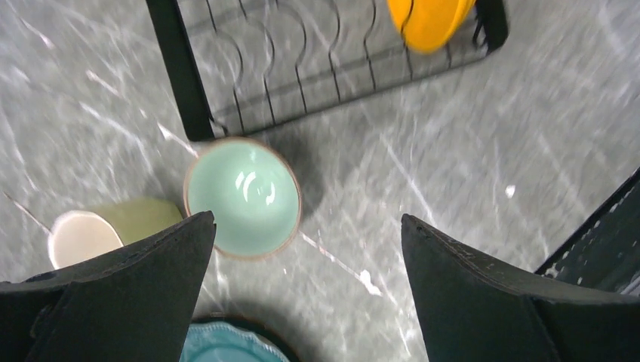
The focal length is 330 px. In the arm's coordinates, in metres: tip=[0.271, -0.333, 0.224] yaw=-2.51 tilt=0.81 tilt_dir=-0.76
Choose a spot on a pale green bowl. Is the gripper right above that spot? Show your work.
Pale green bowl: pixel (241, 184)
Going straight down, the gripper lands at: (349, 181)
Offset right in the image ~ -0.113 m
Offset up in the image ~ -0.003 m
Image right, in the arm's axes = (cos(yaw), sin(yaw)) = (cos(-2.51), sin(-2.51)) = (-0.807, -0.590)
Image up, in the arm's axes = (-sin(yaw), cos(yaw)) = (0.590, -0.807)
Move = offset right * image right + offset up * image up = -0.113 * (-0.807, -0.590) + (-0.003) * (0.590, -0.807) = (0.089, 0.069) m
Goal = tip + move = (0.271, -0.333) + (0.089, 0.069) = (0.360, -0.264) m
Distance to move = sqrt(0.089**2 + 0.069**2) = 0.113 m
Lined up (within 0.02 m)? 0.113 >= 0.02, so no
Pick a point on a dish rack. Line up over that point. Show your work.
Dish rack: pixel (287, 59)
Going straight down, the gripper lands at: (349, 181)
Offset right in the image ~ -0.067 m
Offset up in the image ~ 0.130 m
Image right, in the arm's axes = (cos(yaw), sin(yaw)) = (cos(-2.51), sin(-2.51)) = (-0.807, -0.590)
Image up, in the arm's axes = (-sin(yaw), cos(yaw)) = (0.590, -0.807)
Move = offset right * image right + offset up * image up = -0.067 * (-0.807, -0.590) + 0.130 * (0.590, -0.807) = (0.131, -0.065) m
Goal = tip + move = (0.271, -0.333) + (0.131, -0.065) = (0.402, -0.398) m
Distance to move = sqrt(0.131**2 + (-0.065)**2) = 0.146 m
Already lined up (within 0.02 m)? 0.146 >= 0.02, so no
